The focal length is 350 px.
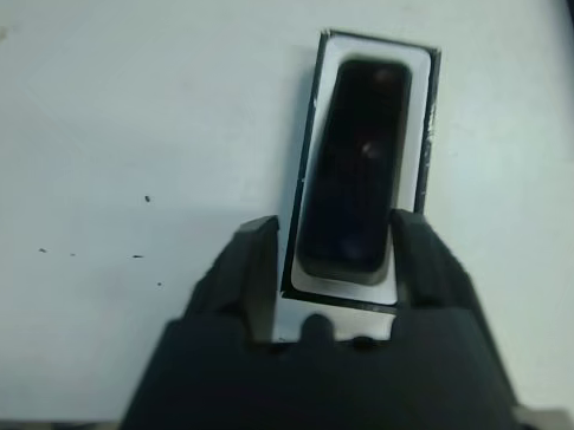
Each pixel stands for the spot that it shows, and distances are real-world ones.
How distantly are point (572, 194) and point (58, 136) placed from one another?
0.740 ft

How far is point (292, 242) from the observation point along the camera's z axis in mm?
129

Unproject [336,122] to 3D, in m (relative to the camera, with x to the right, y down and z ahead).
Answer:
(0.019, -0.035, 0.133)

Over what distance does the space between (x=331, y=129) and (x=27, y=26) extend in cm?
14.0

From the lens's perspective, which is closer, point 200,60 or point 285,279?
point 285,279

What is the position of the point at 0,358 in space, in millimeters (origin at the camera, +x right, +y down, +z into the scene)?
(-109, 55, 142)

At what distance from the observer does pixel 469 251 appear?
0.477 feet

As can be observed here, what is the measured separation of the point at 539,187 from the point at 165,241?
0.544 feet

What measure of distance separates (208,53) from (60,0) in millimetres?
68

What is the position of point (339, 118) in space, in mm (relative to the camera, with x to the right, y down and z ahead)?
(20, -36, 133)

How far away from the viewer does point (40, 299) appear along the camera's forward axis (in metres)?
0.146

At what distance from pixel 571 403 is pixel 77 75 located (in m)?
0.254

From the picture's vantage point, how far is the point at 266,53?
6.35 inches

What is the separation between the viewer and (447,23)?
163mm

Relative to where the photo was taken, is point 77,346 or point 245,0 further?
point 245,0

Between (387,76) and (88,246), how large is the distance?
0.446ft

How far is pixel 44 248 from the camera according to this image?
0.149 meters

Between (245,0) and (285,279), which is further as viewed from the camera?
(245,0)

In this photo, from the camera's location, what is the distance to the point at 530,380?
13.6cm

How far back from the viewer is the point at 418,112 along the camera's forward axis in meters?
0.133

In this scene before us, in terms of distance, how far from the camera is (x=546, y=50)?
0.526 ft
